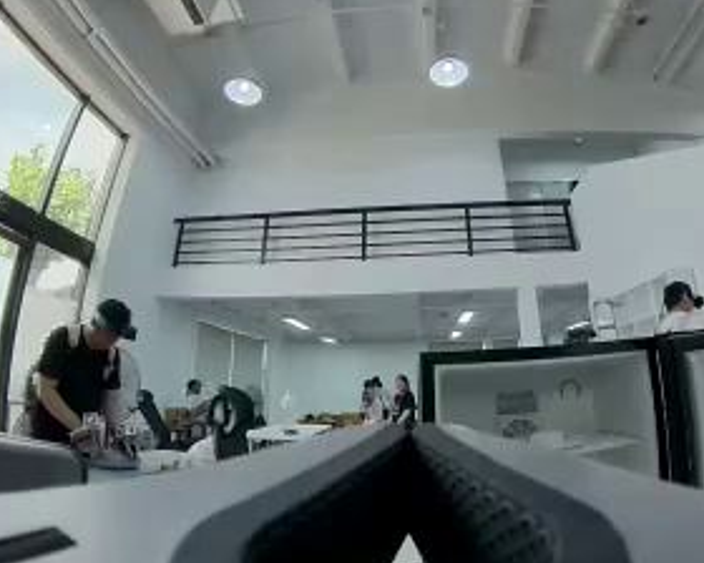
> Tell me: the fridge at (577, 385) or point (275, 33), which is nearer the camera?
I'd say the fridge at (577, 385).
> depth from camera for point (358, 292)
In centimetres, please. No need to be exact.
About 488 centimetres from the camera.
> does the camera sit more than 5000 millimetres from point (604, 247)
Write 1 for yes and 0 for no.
0
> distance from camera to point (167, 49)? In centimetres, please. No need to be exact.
I'd estimate 474 centimetres.
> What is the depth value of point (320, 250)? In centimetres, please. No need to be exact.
Maybe 516 centimetres.
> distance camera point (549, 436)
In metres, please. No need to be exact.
It's 0.61 metres away.
